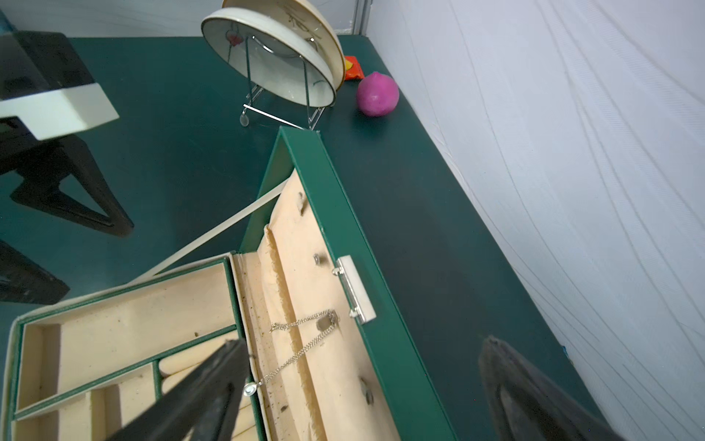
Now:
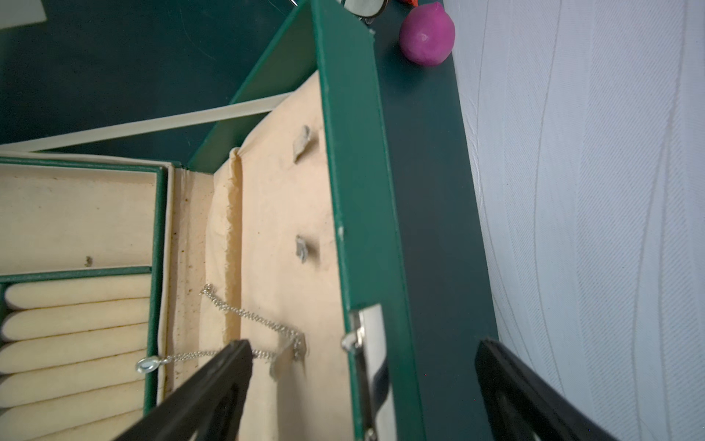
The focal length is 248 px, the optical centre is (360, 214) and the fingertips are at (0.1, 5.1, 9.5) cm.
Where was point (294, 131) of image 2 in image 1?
[295, 198]
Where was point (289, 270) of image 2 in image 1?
[316, 279]
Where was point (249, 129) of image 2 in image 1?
[271, 209]
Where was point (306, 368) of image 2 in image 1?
[341, 329]
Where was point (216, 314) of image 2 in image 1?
[283, 336]
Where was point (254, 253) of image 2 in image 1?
[295, 284]
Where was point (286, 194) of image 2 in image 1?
[303, 236]
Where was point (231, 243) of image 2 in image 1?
[280, 286]
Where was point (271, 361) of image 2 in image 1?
[324, 341]
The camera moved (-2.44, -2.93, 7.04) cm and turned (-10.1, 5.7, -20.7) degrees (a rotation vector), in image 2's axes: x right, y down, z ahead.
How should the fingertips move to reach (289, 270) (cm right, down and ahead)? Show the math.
Same point in image 1: (316, 279)
Lens distortion: small
With the camera's turn undone = (316, 279) rotated by (10.1, -5.7, 20.7) degrees = (279, 212)
Shift in y = 212 − 270 = -58 px
Pixels from centre = 212 − 214 = -2 px
Depth = (focal length × move down − pixels from centre × move ahead) / shift = (248 × (-2.93) − (-2) × 7.04) / (-58) = (-726.64 − (-14.08)) / (-58) = -712.56 / (-58) = 12.3 cm
Right of the camera ≈ -3.5 cm
Down from the camera ≈ 2.6 cm
Offset = (right, down, depth) − fingertips = (-3.5, 2.6, 12.3) − (0.1, 5.1, 9.5) = (-3.6, -2.5, 2.8) cm
Between the fingers? no
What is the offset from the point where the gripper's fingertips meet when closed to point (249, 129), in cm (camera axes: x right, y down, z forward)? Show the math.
Same point in image 1: (271, 209)
Lens distortion: small
With the camera's turn undone = (271, 209) rotated by (10.1, -5.7, 20.7) degrees = (256, 126)
Shift in x = 256 − 249 = 7 px, too small to triangulate
Depth ≈ 15.3 cm
Right of the camera ≈ -6.9 cm
Down from the camera ≈ -4.9 cm
Offset = (right, down, depth) − fingertips = (-6.9, -4.9, 15.3) − (0.1, 5.1, 9.5) = (-7.0, -10.0, 5.8) cm
Between the fingers? no
